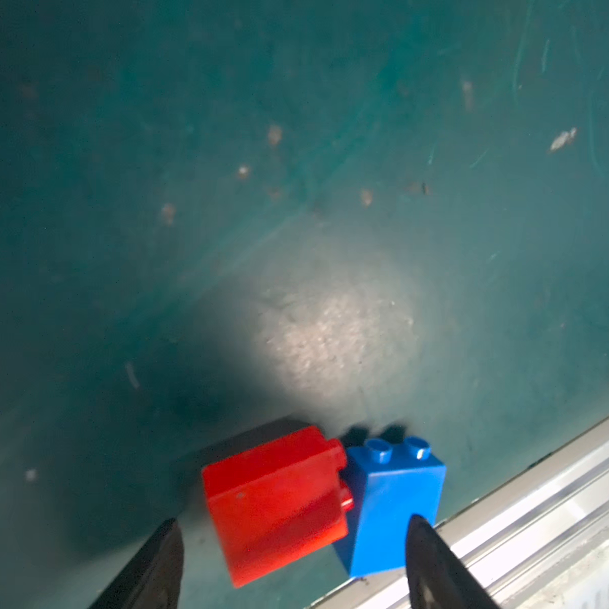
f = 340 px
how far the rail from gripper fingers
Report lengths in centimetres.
My estimate: 18.7 cm.
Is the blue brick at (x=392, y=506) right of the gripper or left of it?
Right, that's it.
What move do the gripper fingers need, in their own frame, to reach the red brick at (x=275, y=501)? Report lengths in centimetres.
0.4 cm to the left, 0.1 cm up and 0.6 cm forward in the hand's frame.
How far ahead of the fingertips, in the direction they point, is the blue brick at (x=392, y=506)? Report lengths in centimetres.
The blue brick at (x=392, y=506): 1.5 cm.
